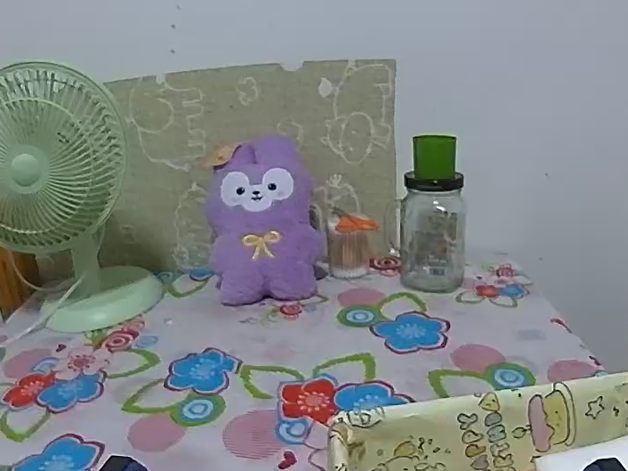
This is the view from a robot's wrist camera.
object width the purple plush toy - 13 centimeters
